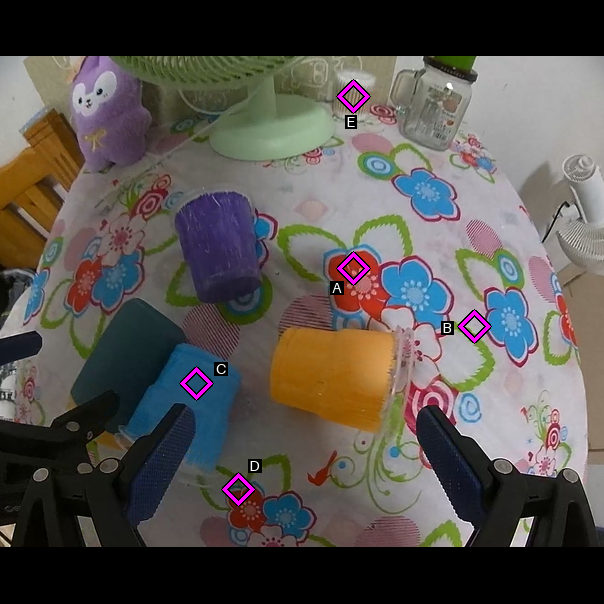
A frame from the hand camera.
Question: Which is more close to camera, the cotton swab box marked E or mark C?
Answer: mark C

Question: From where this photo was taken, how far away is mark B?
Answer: 0.227 meters

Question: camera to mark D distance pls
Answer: 0.176 meters

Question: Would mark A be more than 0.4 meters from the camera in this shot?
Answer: no

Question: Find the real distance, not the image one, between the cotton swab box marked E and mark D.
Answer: 0.486 meters

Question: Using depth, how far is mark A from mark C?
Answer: 0.166 meters

